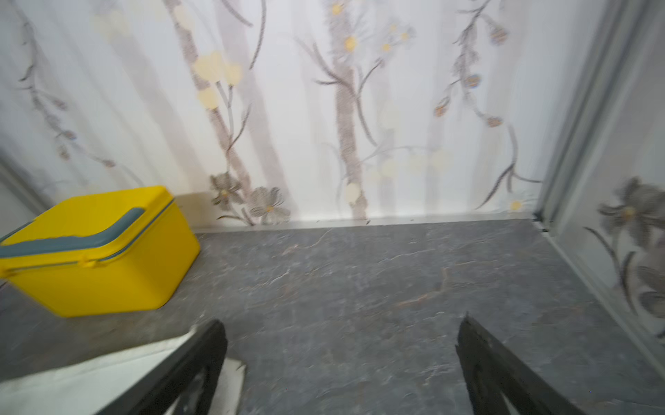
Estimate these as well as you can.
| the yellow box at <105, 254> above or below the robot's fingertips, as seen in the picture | above |
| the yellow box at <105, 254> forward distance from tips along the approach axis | 20.3 cm |
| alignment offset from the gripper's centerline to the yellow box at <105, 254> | 33.4 cm to the left, 12.4 cm down |
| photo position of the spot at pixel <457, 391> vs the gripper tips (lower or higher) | lower |
